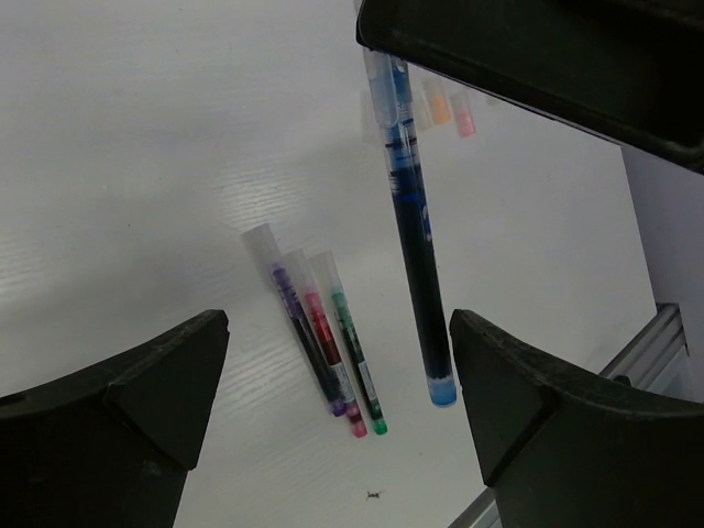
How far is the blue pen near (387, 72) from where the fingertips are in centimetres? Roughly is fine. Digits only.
8
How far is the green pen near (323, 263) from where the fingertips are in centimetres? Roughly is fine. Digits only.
16
